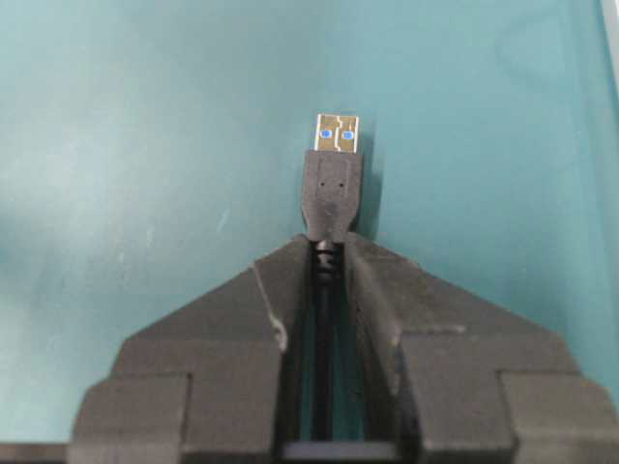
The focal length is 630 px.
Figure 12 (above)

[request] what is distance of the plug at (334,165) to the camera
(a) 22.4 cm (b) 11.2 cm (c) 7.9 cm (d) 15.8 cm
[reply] (d)
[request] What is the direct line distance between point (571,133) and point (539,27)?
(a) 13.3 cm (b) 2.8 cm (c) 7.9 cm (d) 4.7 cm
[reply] (b)
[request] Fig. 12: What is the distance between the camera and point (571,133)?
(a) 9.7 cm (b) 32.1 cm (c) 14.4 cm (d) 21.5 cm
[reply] (c)
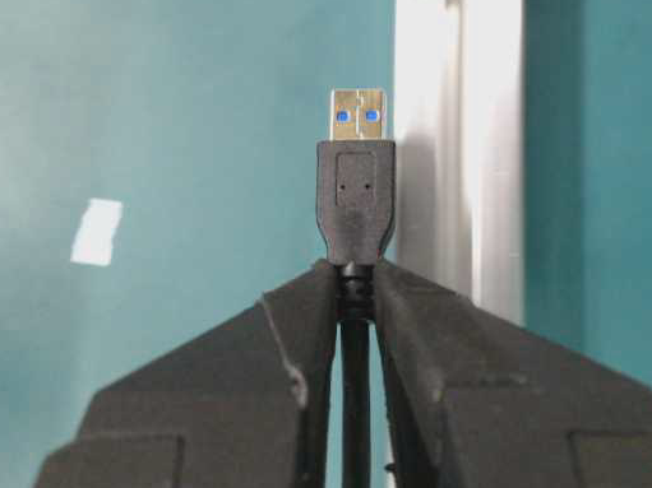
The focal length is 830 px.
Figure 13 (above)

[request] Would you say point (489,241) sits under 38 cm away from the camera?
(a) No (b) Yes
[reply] (b)
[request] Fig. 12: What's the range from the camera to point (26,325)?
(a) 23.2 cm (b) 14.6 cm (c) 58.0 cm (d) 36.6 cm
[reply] (b)
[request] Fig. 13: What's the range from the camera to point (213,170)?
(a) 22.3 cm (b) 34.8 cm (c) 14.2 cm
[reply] (a)
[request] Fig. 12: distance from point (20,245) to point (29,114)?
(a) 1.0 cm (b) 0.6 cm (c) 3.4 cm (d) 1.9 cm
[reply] (c)
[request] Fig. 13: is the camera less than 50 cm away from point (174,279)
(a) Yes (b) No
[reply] (a)
